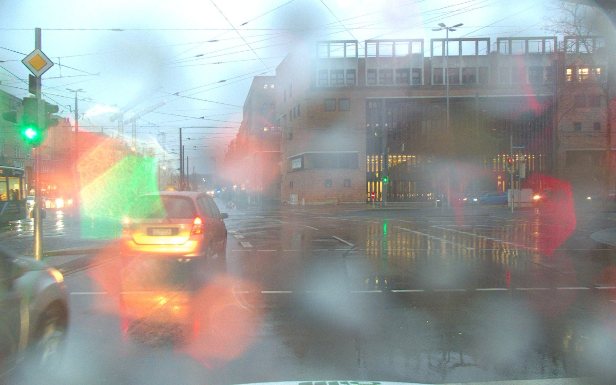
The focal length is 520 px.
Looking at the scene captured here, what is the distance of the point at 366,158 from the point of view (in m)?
66.5

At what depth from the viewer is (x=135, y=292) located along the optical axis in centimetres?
916

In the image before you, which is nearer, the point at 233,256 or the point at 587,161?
the point at 233,256

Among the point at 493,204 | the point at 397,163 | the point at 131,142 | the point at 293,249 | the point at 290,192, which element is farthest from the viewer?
the point at 290,192

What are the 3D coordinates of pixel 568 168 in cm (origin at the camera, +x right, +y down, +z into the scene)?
(3239, -249, 6552)

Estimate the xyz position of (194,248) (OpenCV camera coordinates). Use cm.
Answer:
(-214, 102, 933)

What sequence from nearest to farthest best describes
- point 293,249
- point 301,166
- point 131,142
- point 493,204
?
1. point 131,142
2. point 293,249
3. point 493,204
4. point 301,166

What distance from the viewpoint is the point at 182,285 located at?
9230 mm

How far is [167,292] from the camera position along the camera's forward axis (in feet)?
30.1

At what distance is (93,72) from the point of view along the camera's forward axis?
1065cm

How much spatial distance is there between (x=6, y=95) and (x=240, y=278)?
18.8 ft

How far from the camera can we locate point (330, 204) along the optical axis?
218 ft

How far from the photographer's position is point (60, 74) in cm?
1038

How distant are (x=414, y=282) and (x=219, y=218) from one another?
3.66 metres

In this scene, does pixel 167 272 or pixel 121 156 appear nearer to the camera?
pixel 167 272

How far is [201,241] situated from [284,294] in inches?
92.0

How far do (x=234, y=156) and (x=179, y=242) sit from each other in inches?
70.4

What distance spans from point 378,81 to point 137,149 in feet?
191

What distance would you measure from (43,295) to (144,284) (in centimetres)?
550

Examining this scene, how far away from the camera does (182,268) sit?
30.5ft

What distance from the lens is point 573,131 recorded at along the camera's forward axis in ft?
215

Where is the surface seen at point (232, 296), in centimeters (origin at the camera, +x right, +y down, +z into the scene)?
(-119, 151, 769)

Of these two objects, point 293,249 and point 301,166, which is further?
point 301,166
